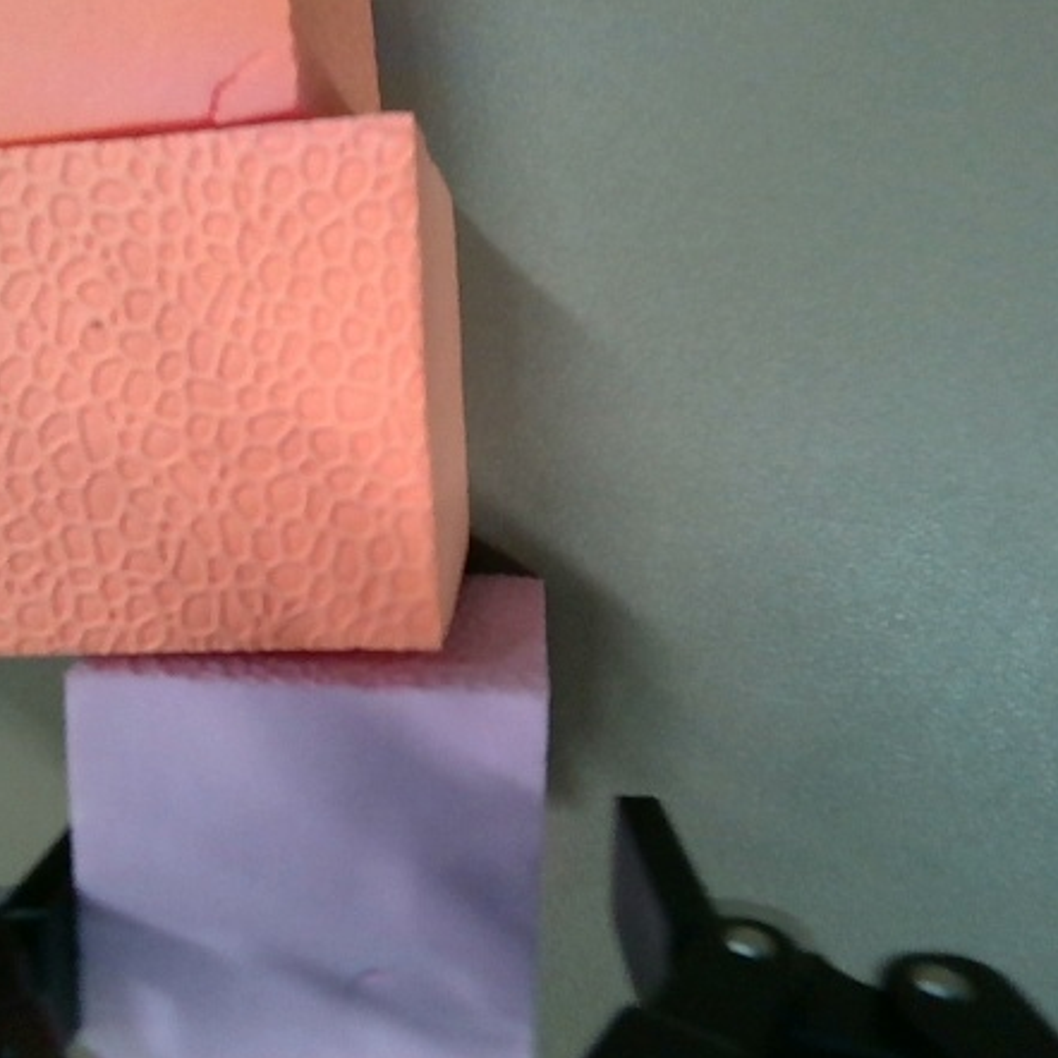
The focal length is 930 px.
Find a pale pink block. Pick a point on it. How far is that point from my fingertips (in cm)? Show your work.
Where the fingertips would meet: at (380, 853), depth ≈ 16.4 cm
Pale pink block: at (312, 829), depth ≈ 11.4 cm
Forward = object depth - fingertip depth = 11.4 - 16.4 = -5.0 cm
Right of the fingertips ≈ -0.5 cm
Down from the fingertips ≈ -2.2 cm
Distance = √(forward² + right² + down²) = √((-5.0)² + (-0.5)² + (-2.2)²) = 5.5 cm
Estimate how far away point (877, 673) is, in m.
0.165
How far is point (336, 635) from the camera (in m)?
0.109
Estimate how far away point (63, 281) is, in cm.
10.5
